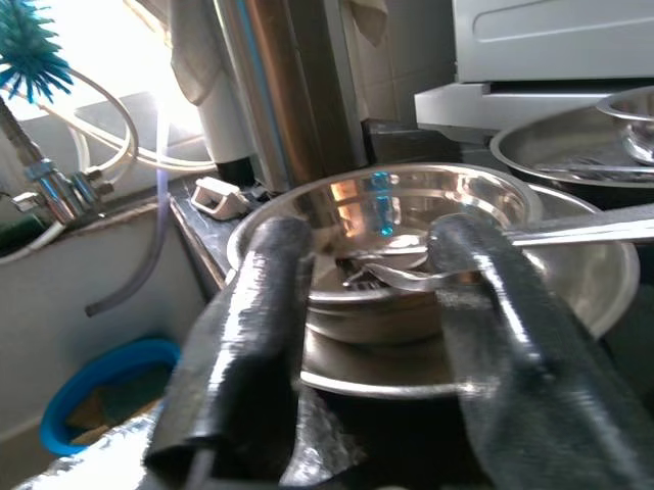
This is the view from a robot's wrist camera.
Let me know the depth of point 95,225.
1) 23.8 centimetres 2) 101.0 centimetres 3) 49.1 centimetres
3
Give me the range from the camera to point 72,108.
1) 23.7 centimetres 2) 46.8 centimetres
2
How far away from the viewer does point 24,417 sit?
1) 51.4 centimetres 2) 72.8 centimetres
1
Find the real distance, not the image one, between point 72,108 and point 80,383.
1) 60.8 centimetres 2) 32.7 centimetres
2
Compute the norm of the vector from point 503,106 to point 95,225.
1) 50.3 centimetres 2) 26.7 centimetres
1
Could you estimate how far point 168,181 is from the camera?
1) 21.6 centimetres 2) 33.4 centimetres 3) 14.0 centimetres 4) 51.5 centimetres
4
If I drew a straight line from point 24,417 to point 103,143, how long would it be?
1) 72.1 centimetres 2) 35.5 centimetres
2
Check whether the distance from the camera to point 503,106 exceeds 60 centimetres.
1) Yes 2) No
2
